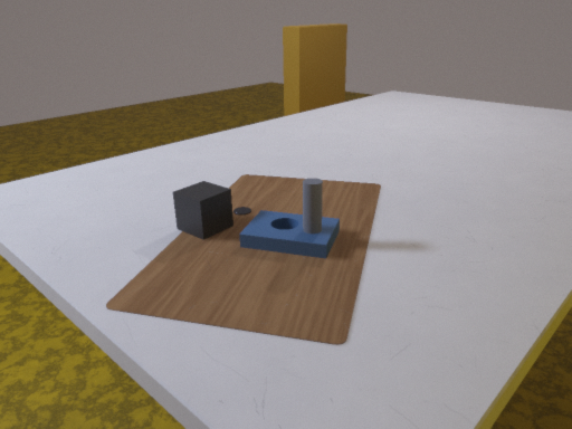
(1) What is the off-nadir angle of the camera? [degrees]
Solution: 66 deg
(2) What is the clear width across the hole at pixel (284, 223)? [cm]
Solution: 3.5 cm
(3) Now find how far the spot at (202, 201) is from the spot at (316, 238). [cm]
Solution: 14.5 cm
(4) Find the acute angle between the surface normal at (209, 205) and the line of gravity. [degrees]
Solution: 89 deg
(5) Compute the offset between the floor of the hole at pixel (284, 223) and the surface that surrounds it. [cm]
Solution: 1.5 cm
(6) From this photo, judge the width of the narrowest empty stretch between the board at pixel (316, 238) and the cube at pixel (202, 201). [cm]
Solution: 3.2 cm
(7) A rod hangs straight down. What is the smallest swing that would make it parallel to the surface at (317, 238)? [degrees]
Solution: 87 deg
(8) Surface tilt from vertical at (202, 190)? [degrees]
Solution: 90 deg
